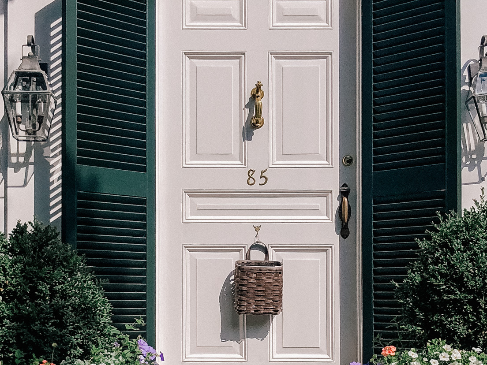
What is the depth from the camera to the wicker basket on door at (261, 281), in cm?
393.9
